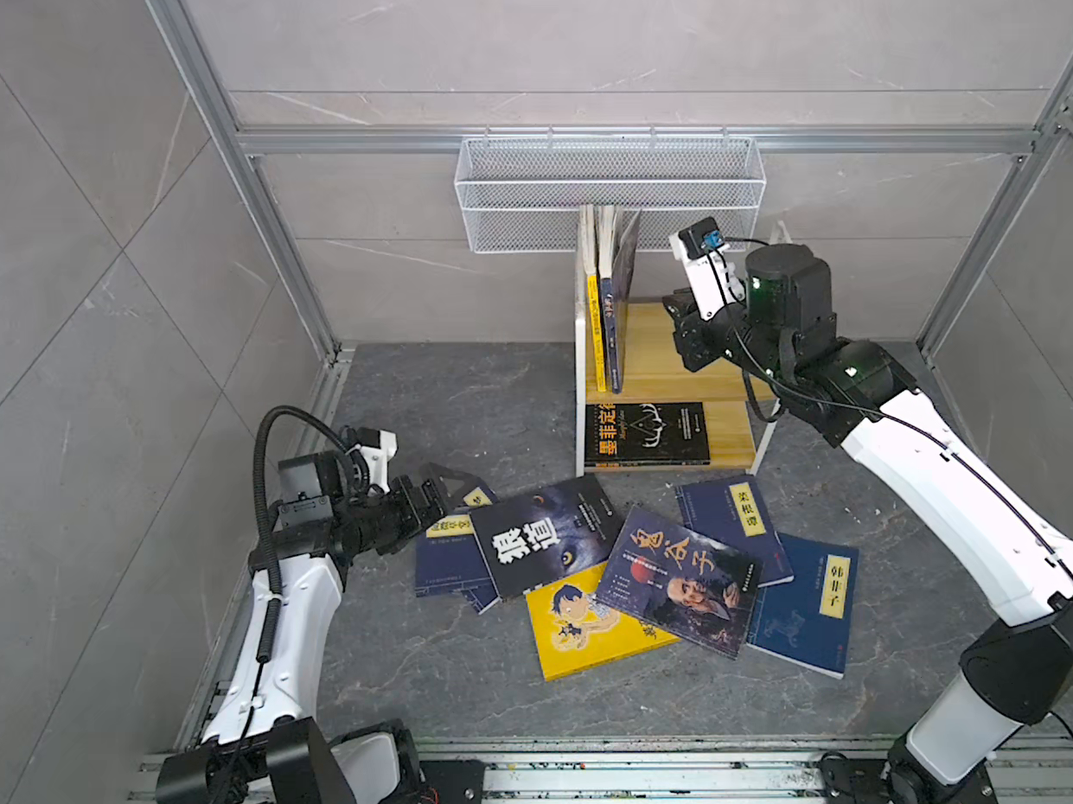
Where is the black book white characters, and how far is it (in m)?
(528, 543), 0.927 m
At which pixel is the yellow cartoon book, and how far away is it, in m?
(576, 634), 0.861 m
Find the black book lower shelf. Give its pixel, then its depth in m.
(650, 433), 1.038 m
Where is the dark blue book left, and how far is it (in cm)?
(450, 558), 93.2 cm
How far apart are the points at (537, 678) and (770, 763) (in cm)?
31.1
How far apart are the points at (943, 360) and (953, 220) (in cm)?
31.1
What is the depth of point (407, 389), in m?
1.164
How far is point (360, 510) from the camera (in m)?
0.702
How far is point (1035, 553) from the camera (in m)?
0.445
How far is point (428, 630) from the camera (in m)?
0.885
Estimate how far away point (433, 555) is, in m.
0.934
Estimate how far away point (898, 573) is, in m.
0.937
